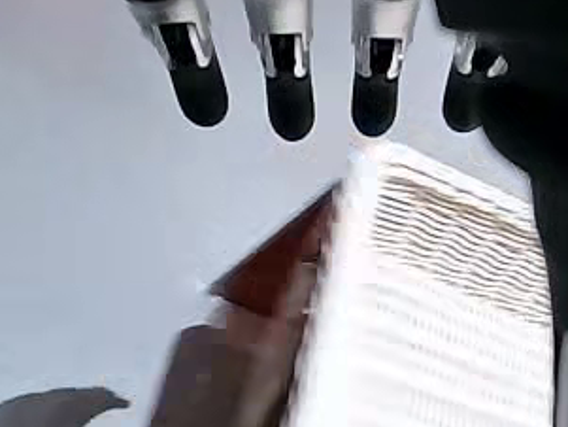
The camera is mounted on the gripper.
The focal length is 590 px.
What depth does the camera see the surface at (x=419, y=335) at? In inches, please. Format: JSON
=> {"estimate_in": 14.1}
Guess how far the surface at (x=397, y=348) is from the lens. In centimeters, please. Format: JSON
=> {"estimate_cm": 34.7}
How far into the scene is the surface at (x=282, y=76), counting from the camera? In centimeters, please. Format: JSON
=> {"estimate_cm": 17.6}
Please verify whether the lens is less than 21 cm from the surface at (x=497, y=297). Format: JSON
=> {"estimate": false}
